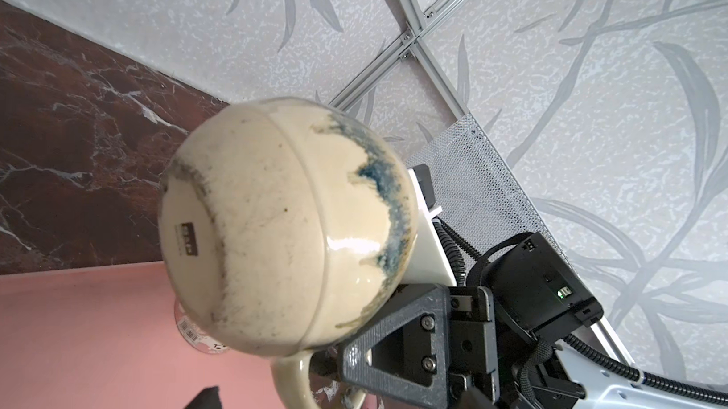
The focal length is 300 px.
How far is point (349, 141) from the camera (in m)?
0.10
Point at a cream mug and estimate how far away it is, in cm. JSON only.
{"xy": [288, 209], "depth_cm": 8.2}
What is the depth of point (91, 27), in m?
0.43
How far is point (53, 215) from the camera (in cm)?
27.4
